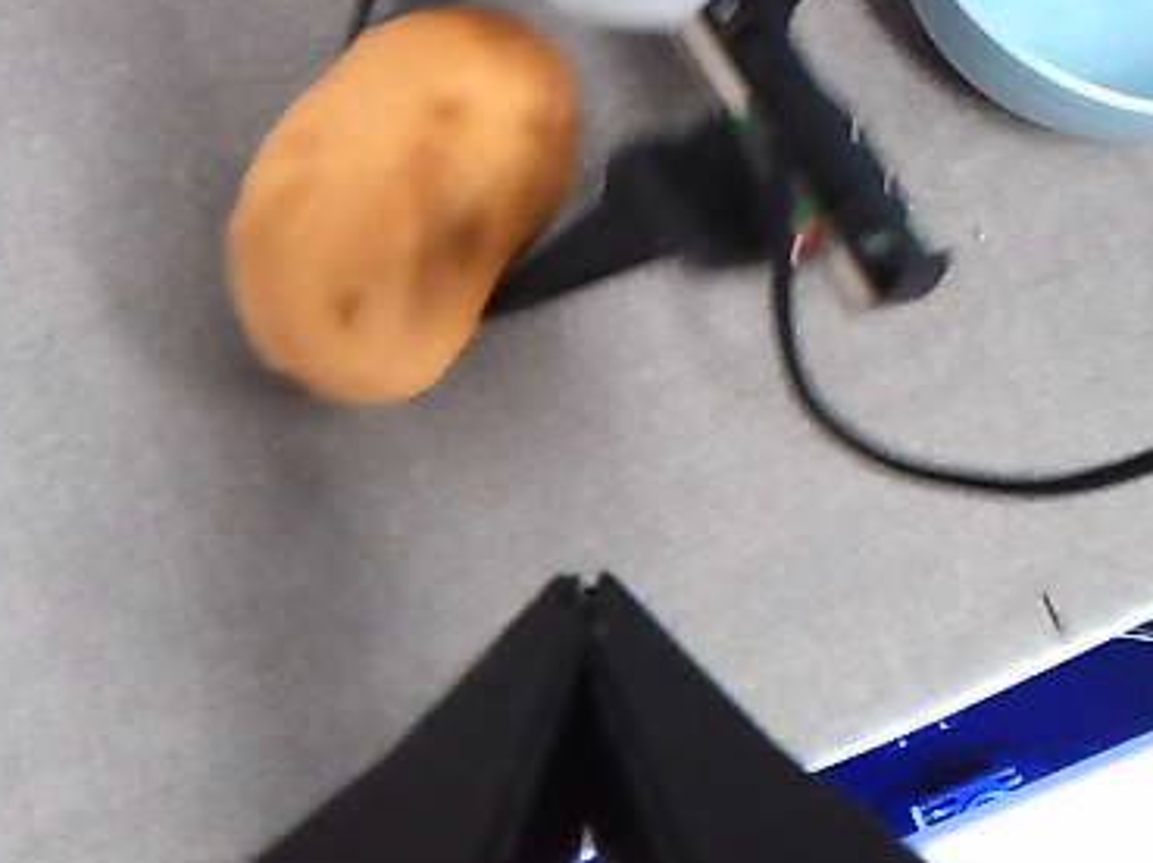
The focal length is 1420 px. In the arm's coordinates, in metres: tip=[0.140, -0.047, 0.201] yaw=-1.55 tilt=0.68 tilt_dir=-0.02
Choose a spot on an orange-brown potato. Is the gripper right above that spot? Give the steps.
Orange-brown potato: pixel (417, 164)
Spot straight below the gripper: (561, 754)
Gap right in the picture ≈ -0.030 m
Gap up in the picture ≈ 0.112 m
Picture right, in the arm's axes = (cos(yaw), sin(yaw)) = (cos(-1.55), sin(-1.55)) = (0.021, -1.000)
Picture up, in the arm's axes = (-sin(yaw), cos(yaw)) = (1.000, 0.021)
Move = gap right × picture right + gap up × picture up = -0.030 × (0.021, -1.000) + 0.112 × (1.000, 0.021) = (0.111, 0.032) m
New position = tip + move = (0.140, -0.047) + (0.111, 0.032) = (0.251, -0.015) m
Length of the move = √(0.111² + 0.032²) = 0.116 m
Lined up (within 0.02 m)? 0.116 ≥ 0.02, so no
